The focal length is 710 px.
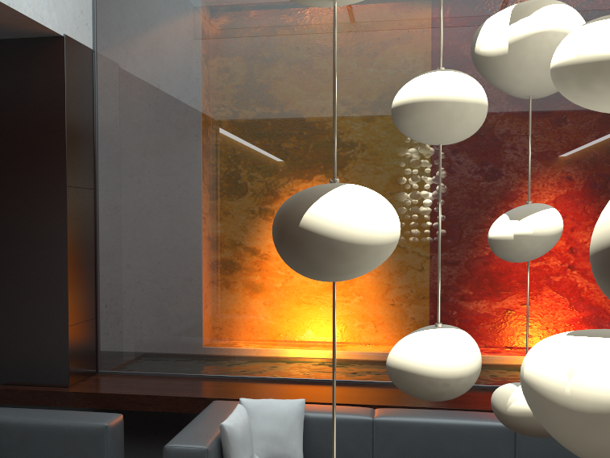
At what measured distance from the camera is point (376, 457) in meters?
3.93

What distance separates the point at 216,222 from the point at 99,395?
4.77 feet

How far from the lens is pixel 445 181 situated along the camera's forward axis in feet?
16.2

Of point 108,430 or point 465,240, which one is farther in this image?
point 465,240

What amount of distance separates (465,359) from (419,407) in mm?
4008

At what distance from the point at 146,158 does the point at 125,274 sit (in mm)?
875

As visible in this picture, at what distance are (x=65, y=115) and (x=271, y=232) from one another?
162 centimetres

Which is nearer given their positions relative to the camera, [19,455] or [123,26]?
[19,455]

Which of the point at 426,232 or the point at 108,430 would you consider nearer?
the point at 108,430

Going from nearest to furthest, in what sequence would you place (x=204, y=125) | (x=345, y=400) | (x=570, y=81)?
(x=570, y=81)
(x=345, y=400)
(x=204, y=125)

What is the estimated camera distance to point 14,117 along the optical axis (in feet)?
16.0

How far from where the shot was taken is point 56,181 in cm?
483

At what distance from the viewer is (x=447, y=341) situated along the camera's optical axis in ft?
1.90

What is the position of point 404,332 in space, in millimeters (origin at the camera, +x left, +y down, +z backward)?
(-689, 723, -4991)

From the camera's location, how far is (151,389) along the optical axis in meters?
4.82

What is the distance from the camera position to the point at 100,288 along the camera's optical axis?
5299 mm

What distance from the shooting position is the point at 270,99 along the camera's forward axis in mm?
5111

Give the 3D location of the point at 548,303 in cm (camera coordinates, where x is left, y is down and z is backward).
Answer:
(-163, 50, -486)

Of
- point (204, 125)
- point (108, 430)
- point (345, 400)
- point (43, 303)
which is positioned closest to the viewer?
point (108, 430)

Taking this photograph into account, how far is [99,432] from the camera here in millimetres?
3759

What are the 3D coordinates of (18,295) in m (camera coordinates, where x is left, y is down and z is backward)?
(1.99, 0.46, -4.88)

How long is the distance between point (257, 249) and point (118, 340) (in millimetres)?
1271

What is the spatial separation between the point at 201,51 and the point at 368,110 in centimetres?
128
